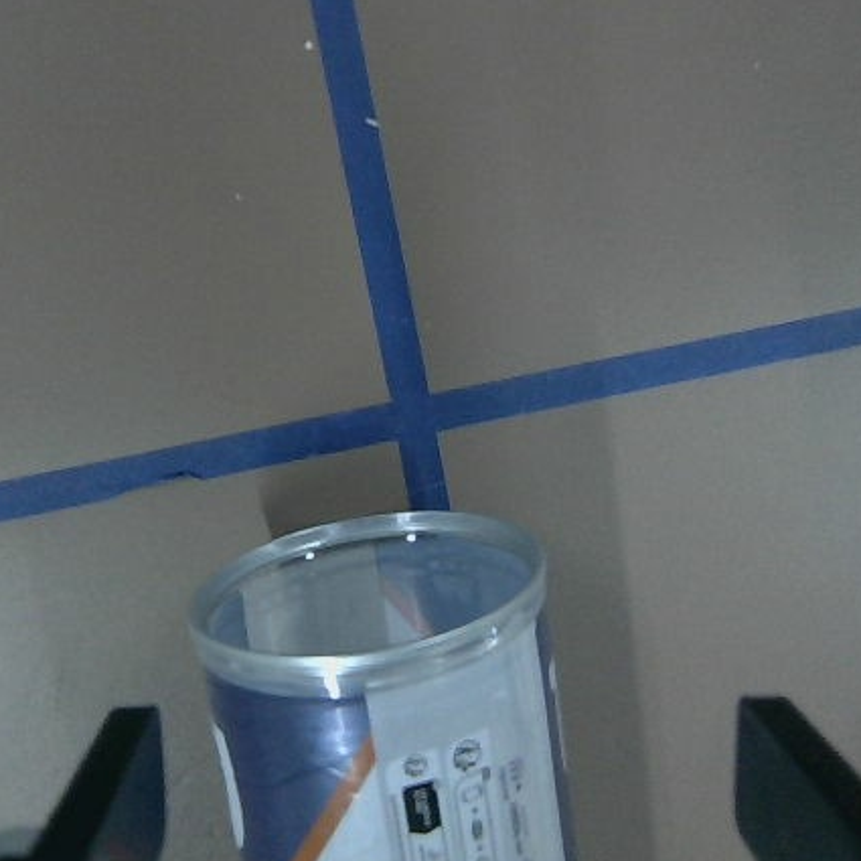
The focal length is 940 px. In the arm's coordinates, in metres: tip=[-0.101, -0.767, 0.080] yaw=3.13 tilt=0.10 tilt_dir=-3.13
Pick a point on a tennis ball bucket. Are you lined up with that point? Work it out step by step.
Tennis ball bucket: at (416, 766)
Spot straight below the gripper: (436, 704)
Error right in the picture ≈ -0.004 m
Error up in the picture ≈ -0.011 m
Picture right, in the arm's axes = (cos(yaw), sin(yaw)) = (cos(3.13), sin(3.13)) = (-1.000, 0.012)
Picture up, in the arm's axes = (-sin(yaw), cos(yaw)) = (-0.012, -1.000)
Move = error right × picture right + error up × picture up = -0.004 × (-1.000, 0.012) + (-0.011) × (-0.012, -1.000) = (0.004, 0.011) m
Goal = tip + move = (-0.101, -0.767) + (0.004, 0.011) = (-0.097, -0.756) m
Distance to move = √(0.004² + 0.011²) = 0.012 m
Lined up (within 0.02 m)? 0.012 < 0.02, so yes
